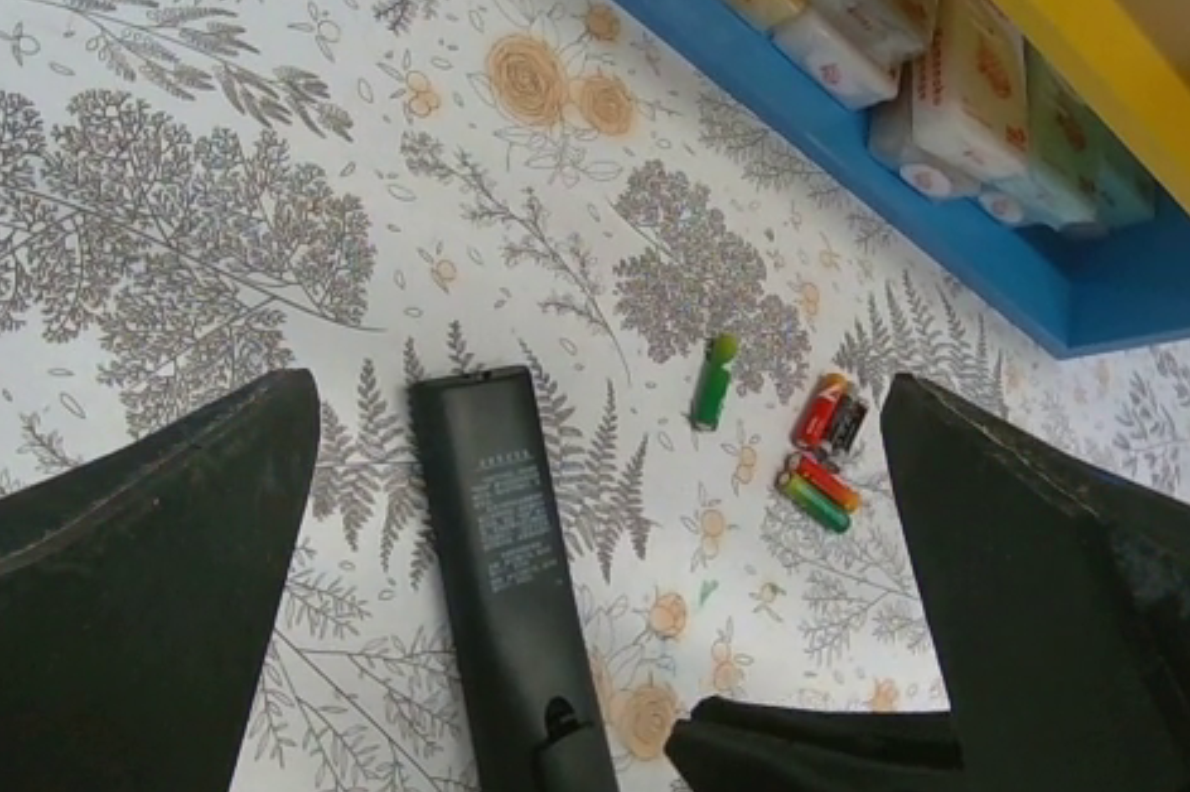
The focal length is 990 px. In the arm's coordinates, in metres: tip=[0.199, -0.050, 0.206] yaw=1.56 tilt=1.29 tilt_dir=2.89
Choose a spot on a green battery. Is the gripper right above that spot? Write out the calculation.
Green battery: pixel (790, 485)
Going straight down, the gripper lands at: (187, 499)
Gap right in the image ≈ 0.252 m
Gap up in the image ≈ 0.025 m
Image right, in the arm's axes = (cos(yaw), sin(yaw)) = (cos(1.56), sin(1.56)) = (0.011, 1.000)
Image up, in the arm's axes = (-sin(yaw), cos(yaw)) = (-1.000, 0.011)
Move = gap right * image right + gap up * image up = 0.252 * (0.011, 1.000) + 0.025 * (-1.000, 0.011) = (-0.022, 0.252) m
Goal = tip + move = (0.199, -0.050) + (-0.022, 0.252) = (0.177, 0.202) m
Distance to move = sqrt((-0.022)^2 + 0.252^2) = 0.253 m
Lined up (within 0.02 m)? 0.253 >= 0.02, so no
